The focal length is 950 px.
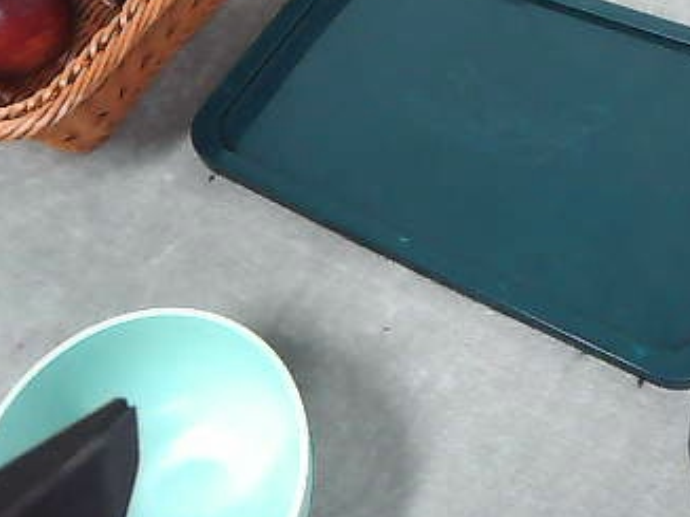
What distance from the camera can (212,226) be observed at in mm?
437

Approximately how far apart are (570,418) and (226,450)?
13.5 centimetres

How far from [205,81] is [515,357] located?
21.6 centimetres

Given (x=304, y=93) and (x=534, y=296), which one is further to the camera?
(x=304, y=93)

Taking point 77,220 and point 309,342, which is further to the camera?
point 77,220

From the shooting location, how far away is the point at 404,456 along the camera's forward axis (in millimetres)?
366

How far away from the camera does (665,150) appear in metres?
0.398

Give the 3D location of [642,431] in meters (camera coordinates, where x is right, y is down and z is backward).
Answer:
(0.110, 0.064, -0.349)

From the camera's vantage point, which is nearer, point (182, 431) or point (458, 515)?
point (458, 515)

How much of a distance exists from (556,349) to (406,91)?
0.483ft

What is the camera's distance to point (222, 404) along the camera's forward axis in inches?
15.45

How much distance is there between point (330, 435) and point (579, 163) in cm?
15.6

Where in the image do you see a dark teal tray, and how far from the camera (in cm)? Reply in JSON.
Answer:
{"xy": [524, 148], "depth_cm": 41.5}

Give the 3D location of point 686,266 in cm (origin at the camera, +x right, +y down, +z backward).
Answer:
(13.6, 0.4, -37.1)

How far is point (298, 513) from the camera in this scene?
0.327 m

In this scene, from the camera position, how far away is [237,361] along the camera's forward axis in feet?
1.200

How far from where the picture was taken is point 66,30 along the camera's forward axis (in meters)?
0.482

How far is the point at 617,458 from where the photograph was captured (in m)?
0.347
